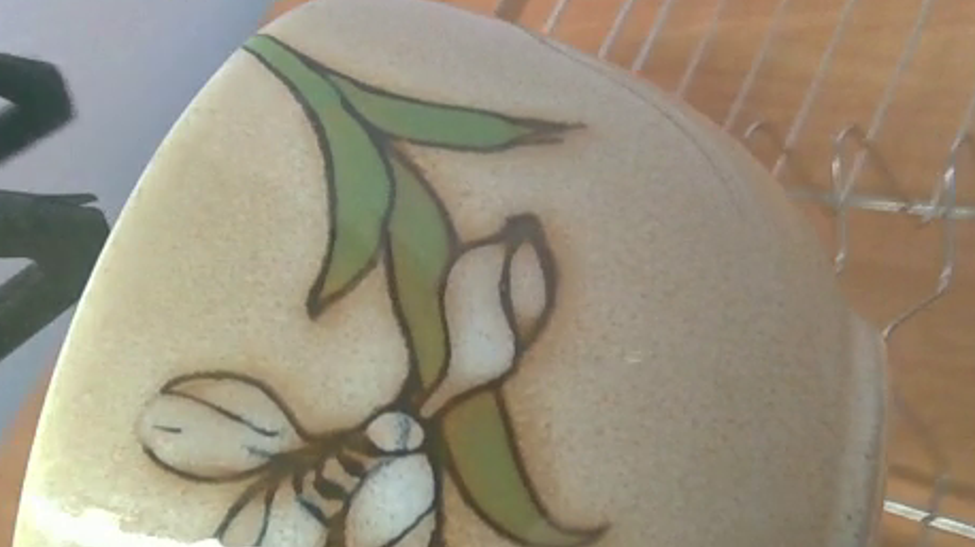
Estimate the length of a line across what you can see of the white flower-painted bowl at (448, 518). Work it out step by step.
True size ~ 7.1 cm
Edges: (43, 422), (882, 422)
Size in the image = 882 - 43 = 839 px
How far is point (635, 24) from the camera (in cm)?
45.4
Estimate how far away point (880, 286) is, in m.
0.320
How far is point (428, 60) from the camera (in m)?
0.077
